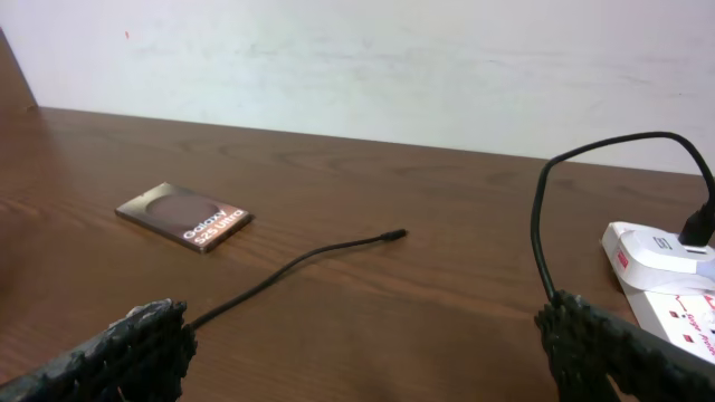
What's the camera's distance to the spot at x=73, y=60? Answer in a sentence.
That's 75.3 cm.
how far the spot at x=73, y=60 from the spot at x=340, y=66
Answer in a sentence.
I get 59.8 cm.
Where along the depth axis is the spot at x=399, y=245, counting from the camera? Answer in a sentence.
I'd say 38.6 cm.
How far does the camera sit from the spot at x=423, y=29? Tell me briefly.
Close to 51.6 cm.
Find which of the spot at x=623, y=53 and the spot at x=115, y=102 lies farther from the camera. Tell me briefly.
The spot at x=115, y=102.
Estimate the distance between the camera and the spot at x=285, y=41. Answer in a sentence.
It's 58.9 cm away.
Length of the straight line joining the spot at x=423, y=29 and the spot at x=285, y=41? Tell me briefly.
About 22.5 cm, straight-line.
